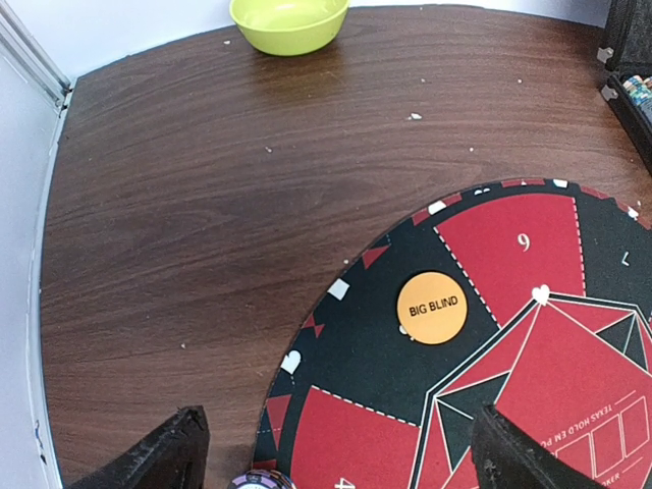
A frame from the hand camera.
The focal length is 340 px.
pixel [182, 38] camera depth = 311 millimeters
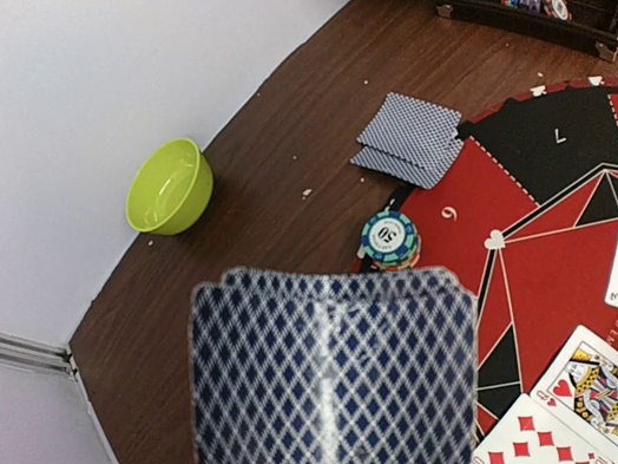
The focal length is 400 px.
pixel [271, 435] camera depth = 60 millimeters
